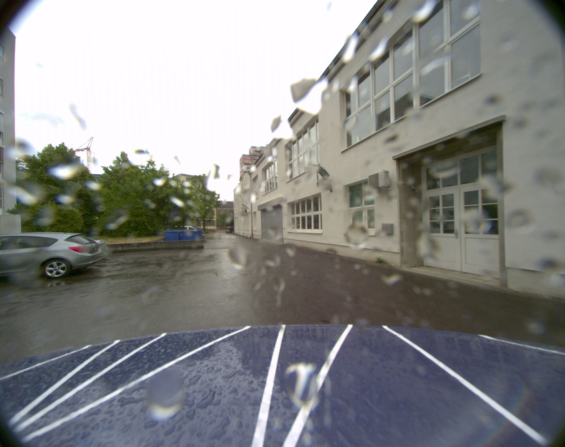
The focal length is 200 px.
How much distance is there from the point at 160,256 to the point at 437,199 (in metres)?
13.1

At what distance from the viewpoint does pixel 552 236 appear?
136 inches

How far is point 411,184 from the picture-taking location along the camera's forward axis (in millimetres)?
6144

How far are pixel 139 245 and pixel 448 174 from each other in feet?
50.8

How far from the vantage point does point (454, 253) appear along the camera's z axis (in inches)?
221

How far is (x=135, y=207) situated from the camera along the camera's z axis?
715 inches

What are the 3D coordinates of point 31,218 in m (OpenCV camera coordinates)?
(-19.46, -0.59, 15.33)

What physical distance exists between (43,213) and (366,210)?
23609 mm

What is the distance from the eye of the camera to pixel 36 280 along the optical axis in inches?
266

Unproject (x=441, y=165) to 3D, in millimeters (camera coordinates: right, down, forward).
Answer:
(4623, -1742, 5801)

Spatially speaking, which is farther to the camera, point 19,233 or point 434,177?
point 19,233

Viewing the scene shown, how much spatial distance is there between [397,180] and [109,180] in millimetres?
39336

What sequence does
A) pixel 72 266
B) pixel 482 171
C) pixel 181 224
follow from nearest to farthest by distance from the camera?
pixel 482 171
pixel 72 266
pixel 181 224

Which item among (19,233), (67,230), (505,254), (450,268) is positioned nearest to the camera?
(505,254)

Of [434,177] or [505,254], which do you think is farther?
[434,177]

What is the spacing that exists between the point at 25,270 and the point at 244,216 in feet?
80.9

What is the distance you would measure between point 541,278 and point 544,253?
46cm

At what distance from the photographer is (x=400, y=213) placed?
621 cm

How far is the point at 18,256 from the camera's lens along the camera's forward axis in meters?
6.00

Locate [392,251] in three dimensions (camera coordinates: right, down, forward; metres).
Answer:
(3.54, 0.85, 6.45)

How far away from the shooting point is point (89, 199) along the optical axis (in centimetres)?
2870

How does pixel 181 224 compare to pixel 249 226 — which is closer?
pixel 181 224

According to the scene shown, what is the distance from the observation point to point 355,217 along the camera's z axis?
8.91 m
